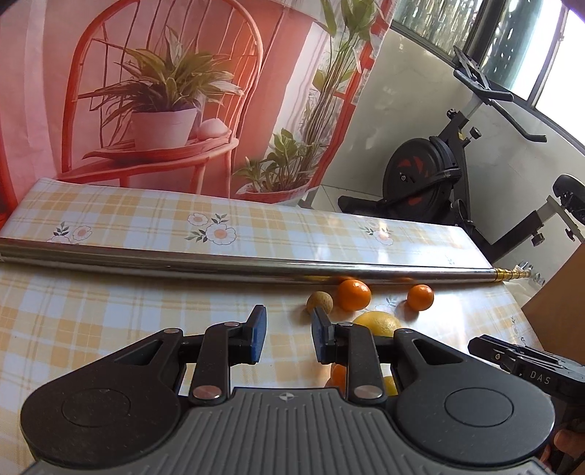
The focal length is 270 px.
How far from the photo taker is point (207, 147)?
577 millimetres

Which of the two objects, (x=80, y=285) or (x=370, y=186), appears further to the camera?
(x=370, y=186)

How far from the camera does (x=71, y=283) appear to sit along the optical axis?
0.712 feet

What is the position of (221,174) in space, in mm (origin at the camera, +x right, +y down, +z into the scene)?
(-170, -189, 677)

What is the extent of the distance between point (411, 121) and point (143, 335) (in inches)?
63.15

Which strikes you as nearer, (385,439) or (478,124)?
(385,439)

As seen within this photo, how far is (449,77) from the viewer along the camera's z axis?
1.12 meters

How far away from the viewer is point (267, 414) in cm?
5.3

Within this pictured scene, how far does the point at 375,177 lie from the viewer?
1553 mm

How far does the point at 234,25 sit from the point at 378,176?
1337 mm

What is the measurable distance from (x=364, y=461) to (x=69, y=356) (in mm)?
250

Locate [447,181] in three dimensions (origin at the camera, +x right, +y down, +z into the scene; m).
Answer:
(0.704, -0.295, 1.030)

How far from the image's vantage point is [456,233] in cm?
57.1

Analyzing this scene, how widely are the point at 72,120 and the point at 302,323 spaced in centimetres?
47.3

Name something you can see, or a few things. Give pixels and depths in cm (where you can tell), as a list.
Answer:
- lemon (376, 323): 24.1 cm
- exercise bike (431, 172): 111.4 cm
- brown board (559, 307)
- checked table (110, 321): 21.0 cm
- small brown fruit (320, 302)
- long metal pole (256, 268): 28.2 cm

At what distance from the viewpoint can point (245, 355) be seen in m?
0.10

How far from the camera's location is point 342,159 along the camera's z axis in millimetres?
1437

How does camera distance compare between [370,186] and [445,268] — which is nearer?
[445,268]
